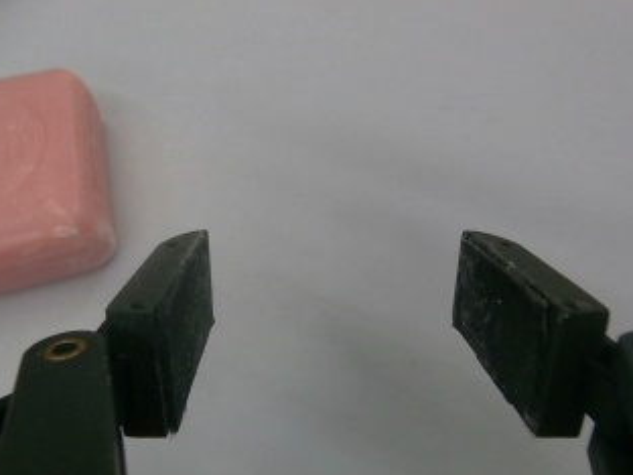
**At what distance from the camera does the spot at pixel <218, 59> appear? Roughly is fine. Don't use digits.**
twenty centimetres

**Straight-line distance, the spot at pixel <297, 65> to the spot at pixel <396, 360>? Roughly is fine. Don't use digits.**
thirteen centimetres

**how far away is the spot at pixel <295, 210> from the camera in this shot
Roughly is fine. Don't use digits.**
sixteen centimetres

**Ranking the spot at pixel <380, 210> and the spot at pixel <297, 65> by distance from the camera, which comes out farther?**
the spot at pixel <297, 65>

**Please tell me the depth of the spot at pixel <63, 120> as seen from the camera. Roughly is fine. Don't use digits.**
fifteen centimetres

**Of the spot at pixel <384, 90> and the spot at pixel <396, 360>, which lies nearer to the camera?**
the spot at pixel <396, 360>

